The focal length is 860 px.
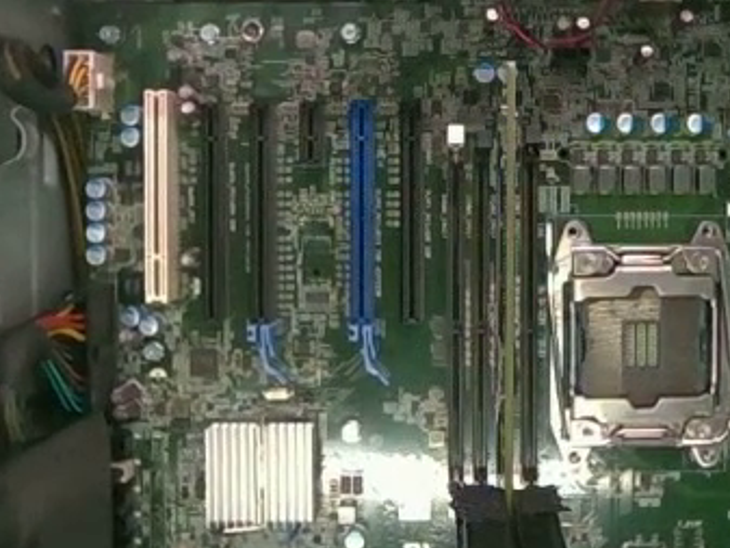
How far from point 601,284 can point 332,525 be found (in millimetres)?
150

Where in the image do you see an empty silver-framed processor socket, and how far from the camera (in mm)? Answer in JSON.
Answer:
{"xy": [646, 341], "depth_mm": 345}

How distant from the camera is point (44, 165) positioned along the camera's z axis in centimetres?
34.6

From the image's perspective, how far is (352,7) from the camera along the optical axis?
0.35 metres

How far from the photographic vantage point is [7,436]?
305mm

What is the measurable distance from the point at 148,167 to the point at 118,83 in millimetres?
40

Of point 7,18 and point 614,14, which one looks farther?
point 614,14

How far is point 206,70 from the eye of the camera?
0.36m

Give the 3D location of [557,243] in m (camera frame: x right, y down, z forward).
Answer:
(0.080, -0.012, 0.346)

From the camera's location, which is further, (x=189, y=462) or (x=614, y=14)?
(x=189, y=462)

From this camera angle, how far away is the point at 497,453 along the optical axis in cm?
35.6

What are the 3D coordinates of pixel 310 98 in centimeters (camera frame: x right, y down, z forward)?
(-2.2, -7.3, 35.3)

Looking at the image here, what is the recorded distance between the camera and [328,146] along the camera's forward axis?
1.161 ft

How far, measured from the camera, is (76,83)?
336 millimetres

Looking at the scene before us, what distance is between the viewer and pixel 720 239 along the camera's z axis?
33.8 cm

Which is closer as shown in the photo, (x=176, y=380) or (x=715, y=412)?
(x=715, y=412)

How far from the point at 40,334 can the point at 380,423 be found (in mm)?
135

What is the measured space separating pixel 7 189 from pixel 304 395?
0.455 feet

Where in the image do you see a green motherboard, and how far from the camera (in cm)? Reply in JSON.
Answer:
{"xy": [319, 315], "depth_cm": 36.1}

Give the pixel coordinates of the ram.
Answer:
(512, 276)
